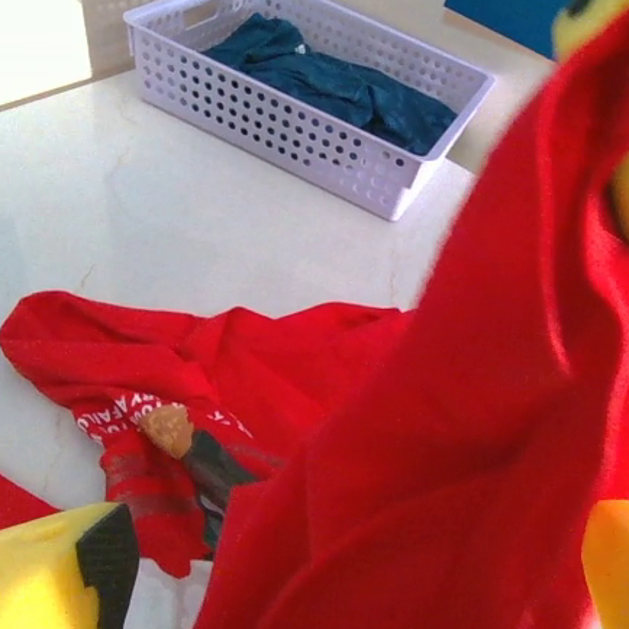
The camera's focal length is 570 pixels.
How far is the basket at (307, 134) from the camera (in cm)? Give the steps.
True span ≈ 33.8 cm
Edges: (149, 4), (448, 152)
Apparent span = √((448 − 149)² + (152 − 4)²) = 334 px
Depth = focal length × true span / apparent span = 570 × 33.8 / 334 = 57.7 cm
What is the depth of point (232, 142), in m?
0.59
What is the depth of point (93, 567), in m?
0.08
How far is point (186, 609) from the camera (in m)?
0.28
